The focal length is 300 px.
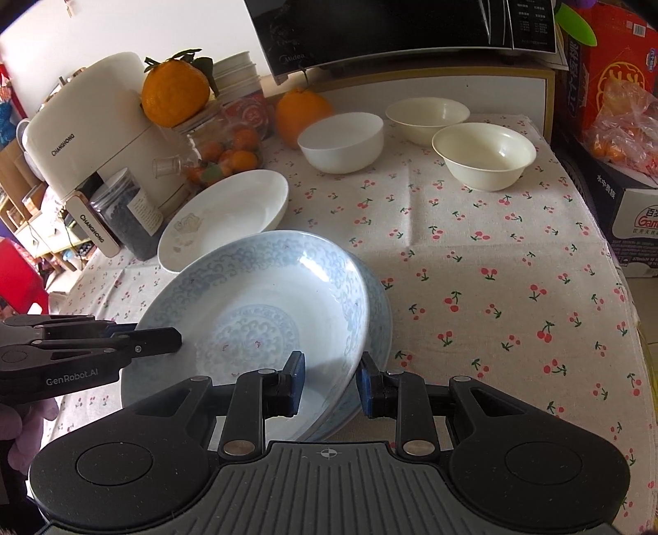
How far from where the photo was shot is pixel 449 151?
0.995ft

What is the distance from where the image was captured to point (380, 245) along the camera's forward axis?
0.274 m

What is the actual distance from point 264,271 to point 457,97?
1.433 feet

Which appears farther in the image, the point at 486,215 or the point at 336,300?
the point at 486,215

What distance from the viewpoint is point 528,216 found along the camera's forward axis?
9.75 inches

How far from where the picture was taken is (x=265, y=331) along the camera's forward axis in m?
0.182

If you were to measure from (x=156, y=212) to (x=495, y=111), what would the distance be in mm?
554

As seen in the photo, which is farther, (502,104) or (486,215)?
(502,104)

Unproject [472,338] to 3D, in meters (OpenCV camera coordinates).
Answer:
(0.099, 0.037, 0.195)

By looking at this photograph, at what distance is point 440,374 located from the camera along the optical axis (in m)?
0.186

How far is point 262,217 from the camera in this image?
34.0cm

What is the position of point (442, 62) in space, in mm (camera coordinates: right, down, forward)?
(184, -362, 382)

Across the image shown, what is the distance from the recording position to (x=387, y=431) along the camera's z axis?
17.1 centimetres

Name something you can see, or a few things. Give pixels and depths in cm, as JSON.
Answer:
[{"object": "cherry-print tablecloth", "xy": [493, 255], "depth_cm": 23.1}]

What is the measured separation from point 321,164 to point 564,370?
0.322 meters

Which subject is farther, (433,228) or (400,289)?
(433,228)

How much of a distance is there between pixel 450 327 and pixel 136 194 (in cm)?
39.0

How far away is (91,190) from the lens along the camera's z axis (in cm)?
32.3
